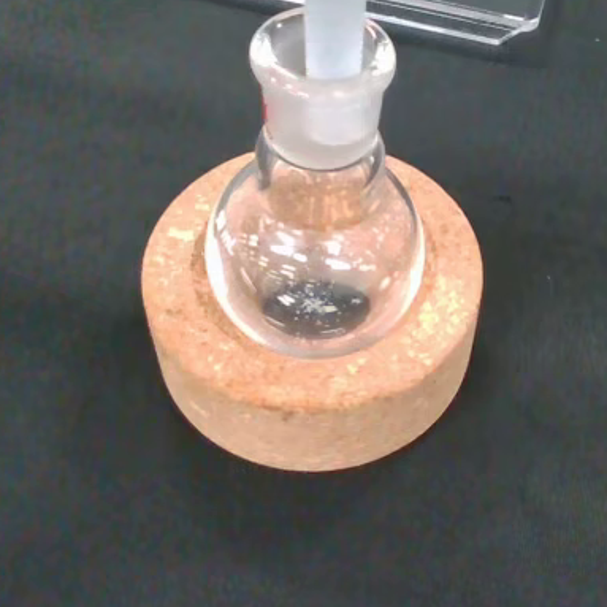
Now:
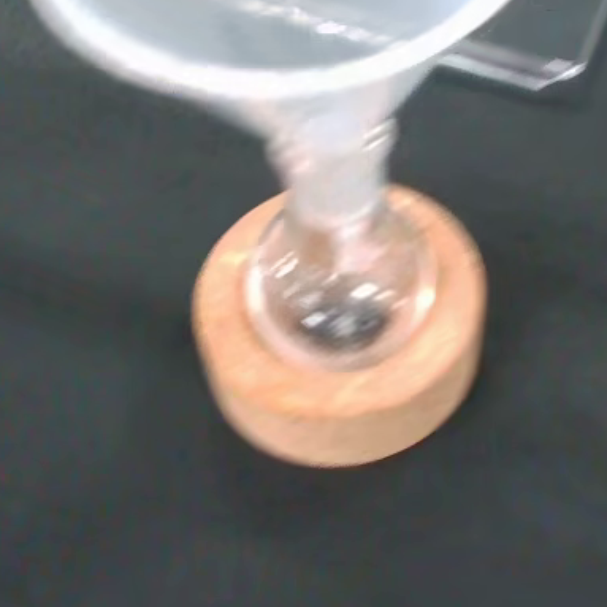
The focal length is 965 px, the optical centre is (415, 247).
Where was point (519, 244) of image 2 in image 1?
[499, 209]
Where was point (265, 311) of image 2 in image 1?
[230, 290]
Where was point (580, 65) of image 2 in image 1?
[536, 19]
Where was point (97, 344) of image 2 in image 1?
[14, 353]
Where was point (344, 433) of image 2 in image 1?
[339, 430]
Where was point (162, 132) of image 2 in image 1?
[71, 106]
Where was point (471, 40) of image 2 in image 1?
out of view
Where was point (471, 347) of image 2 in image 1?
[474, 320]
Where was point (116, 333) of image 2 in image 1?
[36, 338]
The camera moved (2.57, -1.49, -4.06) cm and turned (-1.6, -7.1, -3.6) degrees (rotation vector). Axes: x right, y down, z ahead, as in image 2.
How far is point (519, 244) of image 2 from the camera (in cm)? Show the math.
Match in image 1: (499, 209)
Lens distortion: small
Corrected for the turn = (499, 209) rotated by (1.6, 7.1, 3.6) degrees = (625, 190)
Parallax in x = 625 − 519 = 106 px
Pixels from centre = 625 − 415 = 210 px
Depth = (focal length × move right − pixels from centre × move ahead) ÷ parallax = (965 × 2.57 − 210 × (-4.06)) ÷ 106 = (2480.05 − (-852.6)) ÷ 106 = 3332.65 ÷ 106 = 31.4 cm
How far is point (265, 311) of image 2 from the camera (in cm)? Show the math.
Match in image 1: (230, 290)
Lens distortion: small
Corrected for the turn = (230, 290) rotated by (1.6, 7.1, 3.6) degrees = (350, 255)
Parallax in x = 350 − 265 = 85 px
Pixels from centre = 350 − 415 = -65 px
Depth = (focal length × move right − pixels from centre × move ahead) ÷ parallax = (965 × 2.57 − (-65) × (-4.06)) ÷ 85 = (2480.05 − 263.9) ÷ 85 = 2216.15 ÷ 85 = 26.1 cm
